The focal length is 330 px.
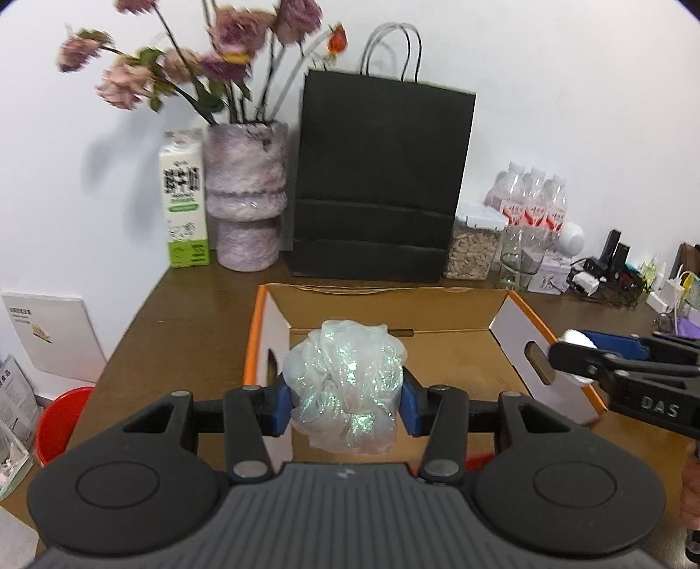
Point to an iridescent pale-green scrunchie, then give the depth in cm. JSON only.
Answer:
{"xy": [345, 385], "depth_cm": 12.3}

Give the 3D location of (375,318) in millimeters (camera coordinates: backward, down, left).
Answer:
(-412, 32, -35)

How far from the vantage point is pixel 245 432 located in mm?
74

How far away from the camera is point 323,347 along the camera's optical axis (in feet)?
0.44

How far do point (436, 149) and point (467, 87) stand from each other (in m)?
0.19

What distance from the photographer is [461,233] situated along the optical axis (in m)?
0.53

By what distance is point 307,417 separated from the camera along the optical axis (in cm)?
12.3

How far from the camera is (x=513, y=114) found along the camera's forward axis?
0.51 metres

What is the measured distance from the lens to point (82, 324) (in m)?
0.68

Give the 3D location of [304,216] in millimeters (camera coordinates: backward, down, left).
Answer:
(-487, -116, 65)

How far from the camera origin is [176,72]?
35.0 cm

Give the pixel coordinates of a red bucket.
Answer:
[61, 420]

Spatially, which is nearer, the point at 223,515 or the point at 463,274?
the point at 223,515

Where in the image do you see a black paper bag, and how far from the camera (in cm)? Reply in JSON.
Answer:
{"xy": [380, 184], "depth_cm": 47.2}

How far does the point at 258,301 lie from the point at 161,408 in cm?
25.4

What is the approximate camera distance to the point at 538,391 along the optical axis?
33.1 centimetres

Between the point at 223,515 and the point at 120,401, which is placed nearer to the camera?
the point at 223,515

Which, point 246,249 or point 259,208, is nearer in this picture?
point 259,208

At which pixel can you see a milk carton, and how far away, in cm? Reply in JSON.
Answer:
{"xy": [183, 201], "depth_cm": 46.7}

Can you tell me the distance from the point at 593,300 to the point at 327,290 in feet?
1.97

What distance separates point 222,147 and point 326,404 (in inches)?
16.40

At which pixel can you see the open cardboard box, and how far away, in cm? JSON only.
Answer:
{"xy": [437, 350], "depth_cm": 40.4}
